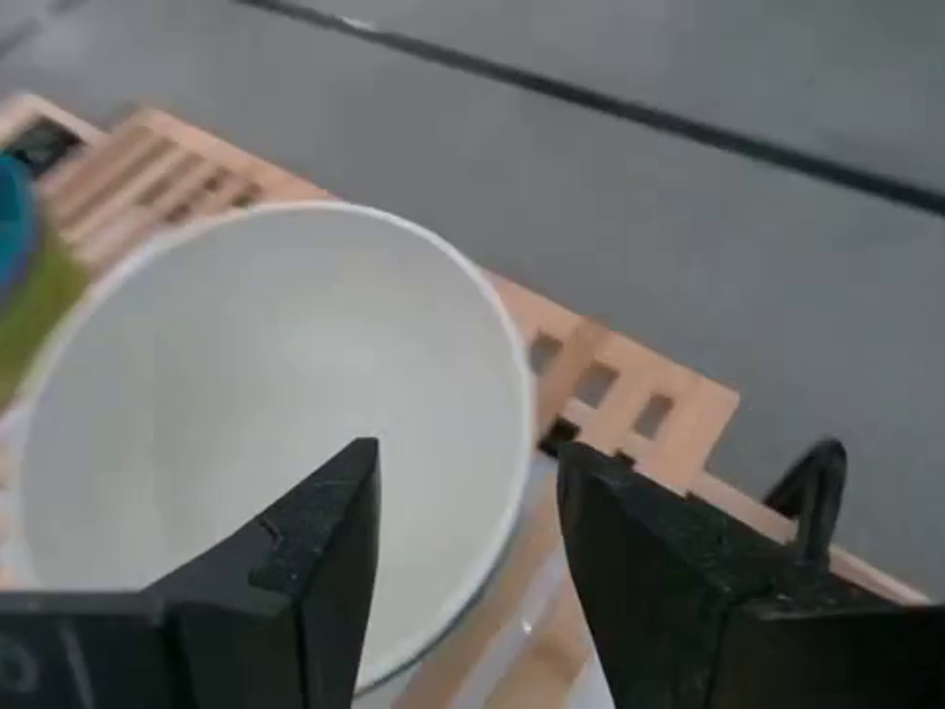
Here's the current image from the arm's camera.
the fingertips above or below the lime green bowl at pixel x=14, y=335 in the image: below
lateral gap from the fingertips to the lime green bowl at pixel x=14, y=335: 7 inches left
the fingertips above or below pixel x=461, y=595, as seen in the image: above
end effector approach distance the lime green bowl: 7 inches
